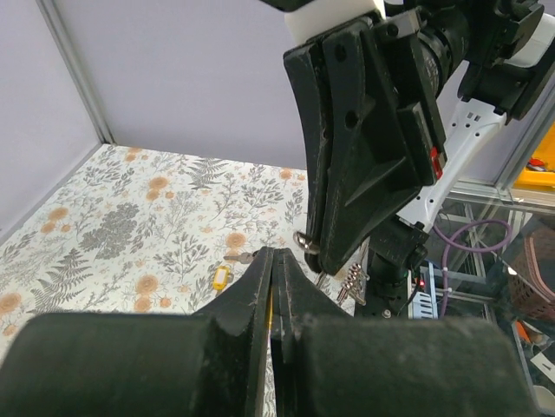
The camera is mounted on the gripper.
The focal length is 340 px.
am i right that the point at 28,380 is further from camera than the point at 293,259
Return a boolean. false
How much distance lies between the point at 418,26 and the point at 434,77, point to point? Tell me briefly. Straight line: 3.9 centimetres.
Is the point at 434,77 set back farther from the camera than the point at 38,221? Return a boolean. false
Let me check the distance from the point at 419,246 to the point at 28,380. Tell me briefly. Straight line: 52.3 centimetres.
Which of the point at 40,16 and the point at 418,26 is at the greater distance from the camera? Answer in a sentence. My answer is the point at 40,16.
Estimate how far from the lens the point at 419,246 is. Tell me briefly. About 49.8 centimetres.
